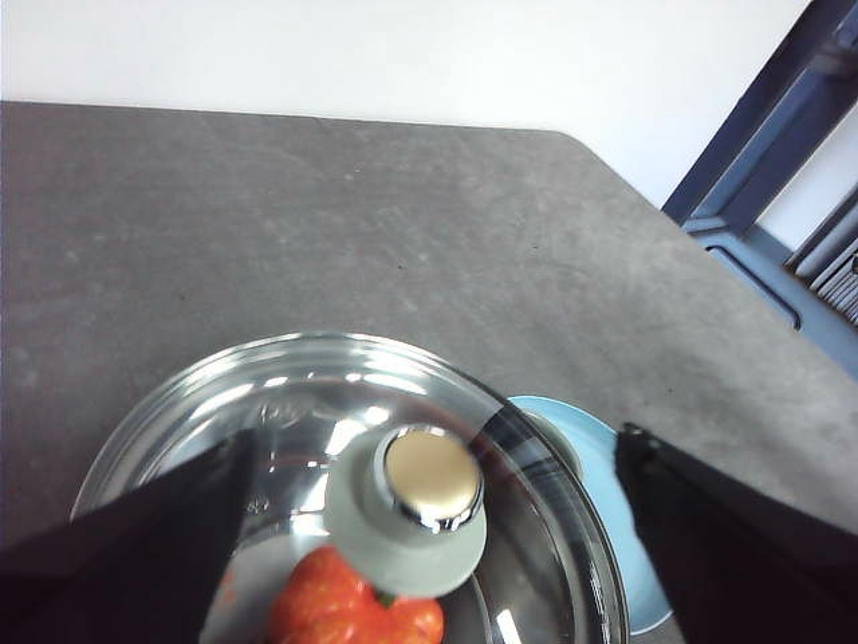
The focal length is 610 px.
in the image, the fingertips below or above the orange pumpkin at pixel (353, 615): Above.
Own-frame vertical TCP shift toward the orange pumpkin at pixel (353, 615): Down.
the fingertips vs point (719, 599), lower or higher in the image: Higher.
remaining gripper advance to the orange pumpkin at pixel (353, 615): 9.2 centimeters.
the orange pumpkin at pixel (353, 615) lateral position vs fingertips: Left 3.8 centimeters.
